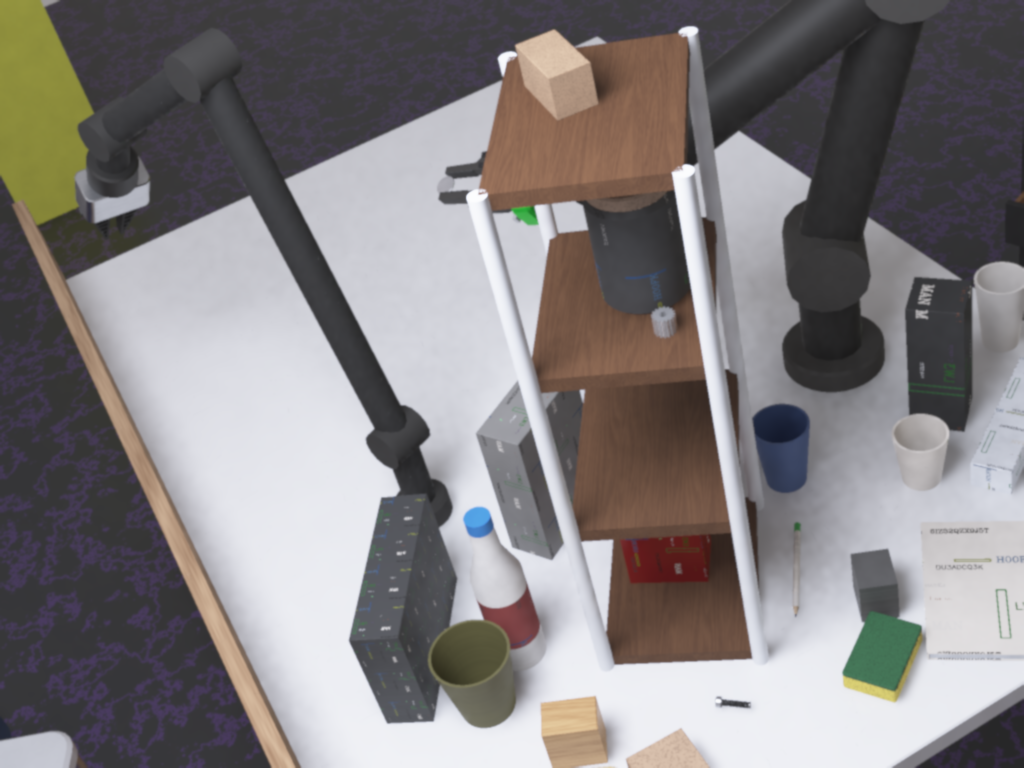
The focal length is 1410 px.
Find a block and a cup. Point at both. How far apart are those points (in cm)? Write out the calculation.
Block: pixel (574, 732), depth ~ 147.0 cm
Cup: pixel (783, 445), depth ~ 167.2 cm
Difference in the image plane ~ 38.8 cm
Depth difference = 167.2 - 147.0 = 20.2 cm
Distance = sqrt(difference in the image plane**2 + depth difference**2) = sqrt(38.8**2 + 20.2**2) = 43.7 cm
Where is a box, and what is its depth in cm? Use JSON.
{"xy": [557, 74], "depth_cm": 121.9}
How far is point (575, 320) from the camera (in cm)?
137.3
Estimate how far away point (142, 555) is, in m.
2.948
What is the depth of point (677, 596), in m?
1.635
